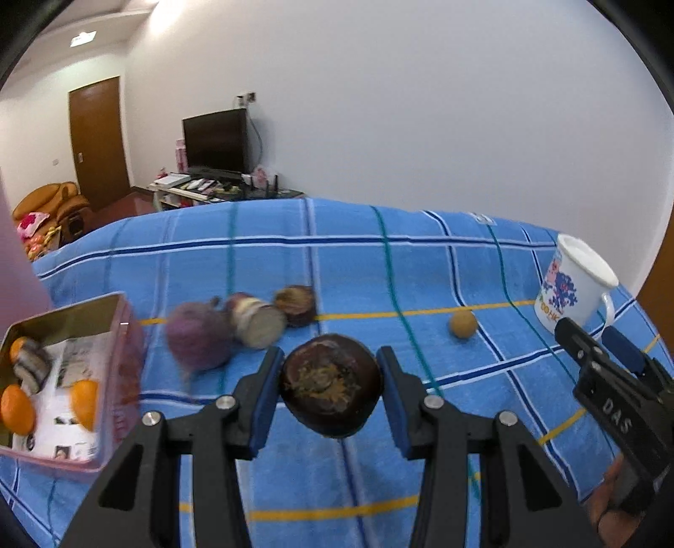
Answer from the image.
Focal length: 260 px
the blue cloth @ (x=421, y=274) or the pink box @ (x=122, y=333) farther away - the blue cloth
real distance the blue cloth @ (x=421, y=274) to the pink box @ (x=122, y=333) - 28 centimeters
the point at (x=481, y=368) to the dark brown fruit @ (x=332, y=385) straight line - 16 centimeters
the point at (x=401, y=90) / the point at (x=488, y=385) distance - 124 centimeters
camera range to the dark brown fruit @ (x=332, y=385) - 10 centimeters
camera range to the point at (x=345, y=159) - 125 centimeters
